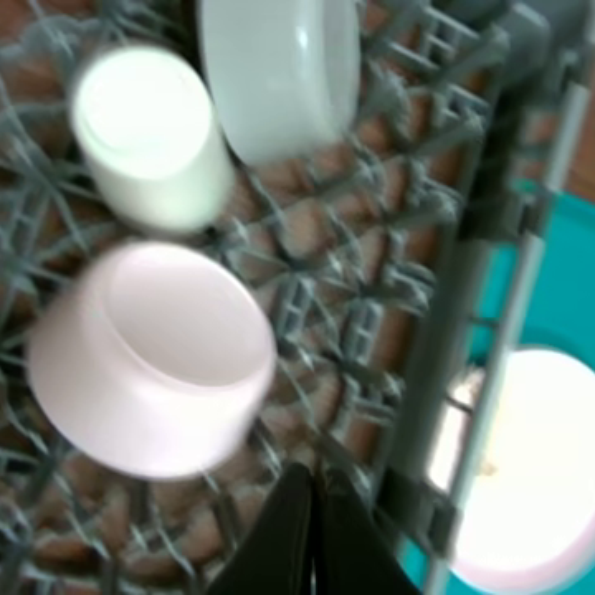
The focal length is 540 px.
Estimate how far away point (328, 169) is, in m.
0.365
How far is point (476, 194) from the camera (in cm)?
38.3
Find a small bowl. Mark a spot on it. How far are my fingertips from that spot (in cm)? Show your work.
Where the fingertips would meet: at (310, 488), depth ≈ 9.5 cm
Small bowl: at (151, 341), depth ≈ 23.6 cm
Forward = object depth - fingertip depth = 23.6 - 9.5 = 14.1 cm
Right of the fingertips ≈ -7.1 cm
Down from the fingertips ≈ -1.5 cm
Straight-line distance = √(forward² + right² + down²) = √(14.1² + (-7.1)² + (-1.5)²) = 15.9 cm
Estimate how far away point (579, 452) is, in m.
0.432
